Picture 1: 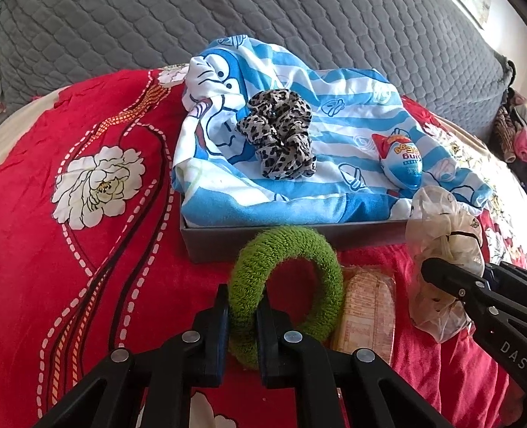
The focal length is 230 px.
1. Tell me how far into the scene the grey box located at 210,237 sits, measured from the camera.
About 12.4 centimetres
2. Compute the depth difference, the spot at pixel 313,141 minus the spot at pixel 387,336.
About 13.7 centimetres
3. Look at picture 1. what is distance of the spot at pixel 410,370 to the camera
About 11.3 centimetres
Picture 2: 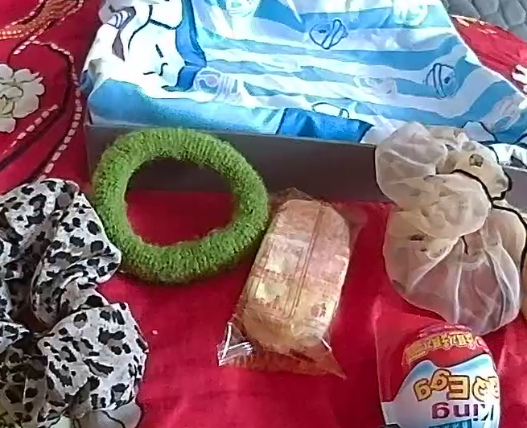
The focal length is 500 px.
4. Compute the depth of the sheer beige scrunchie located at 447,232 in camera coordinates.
About 21.4 centimetres
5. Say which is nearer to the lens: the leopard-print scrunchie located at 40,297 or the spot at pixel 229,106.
The leopard-print scrunchie located at 40,297
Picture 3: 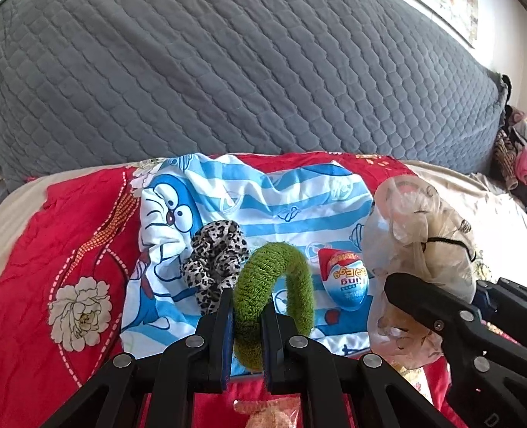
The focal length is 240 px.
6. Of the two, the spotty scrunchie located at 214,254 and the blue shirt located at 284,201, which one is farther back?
The blue shirt
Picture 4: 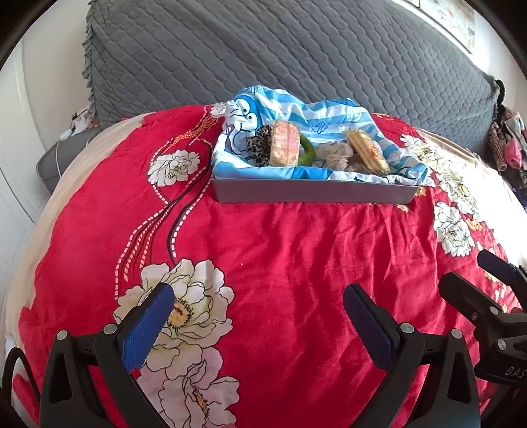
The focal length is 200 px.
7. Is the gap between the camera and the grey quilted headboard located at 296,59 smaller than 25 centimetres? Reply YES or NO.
NO
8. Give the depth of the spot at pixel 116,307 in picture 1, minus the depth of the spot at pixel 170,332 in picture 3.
-6.7 centimetres
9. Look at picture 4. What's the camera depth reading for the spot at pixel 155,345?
About 14.4 centimetres
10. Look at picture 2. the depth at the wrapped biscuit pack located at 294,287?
About 19.9 centimetres
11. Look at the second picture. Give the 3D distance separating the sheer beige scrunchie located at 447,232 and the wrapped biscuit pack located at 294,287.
About 7.6 centimetres
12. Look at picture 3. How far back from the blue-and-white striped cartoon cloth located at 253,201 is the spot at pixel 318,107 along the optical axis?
About 22.3 centimetres
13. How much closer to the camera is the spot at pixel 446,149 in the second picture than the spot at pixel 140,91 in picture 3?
16.6 centimetres
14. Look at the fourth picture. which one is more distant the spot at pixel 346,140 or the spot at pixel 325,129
The spot at pixel 325,129
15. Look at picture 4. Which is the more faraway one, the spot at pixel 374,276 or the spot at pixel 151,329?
The spot at pixel 374,276
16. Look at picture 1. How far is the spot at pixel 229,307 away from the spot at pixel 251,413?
About 6.8 centimetres
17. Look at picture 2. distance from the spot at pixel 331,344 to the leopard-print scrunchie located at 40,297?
About 12.1 centimetres
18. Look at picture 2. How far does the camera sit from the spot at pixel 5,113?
About 27.3 centimetres
